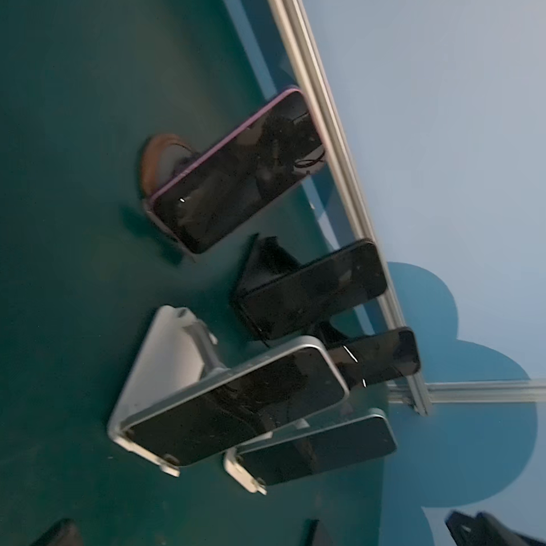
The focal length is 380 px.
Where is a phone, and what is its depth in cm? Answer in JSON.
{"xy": [262, 159], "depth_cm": 29.8}
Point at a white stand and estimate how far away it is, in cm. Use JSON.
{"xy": [178, 353], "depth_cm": 31.7}
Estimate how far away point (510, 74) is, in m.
0.455
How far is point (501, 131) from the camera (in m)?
0.502
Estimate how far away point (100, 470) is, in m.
0.257
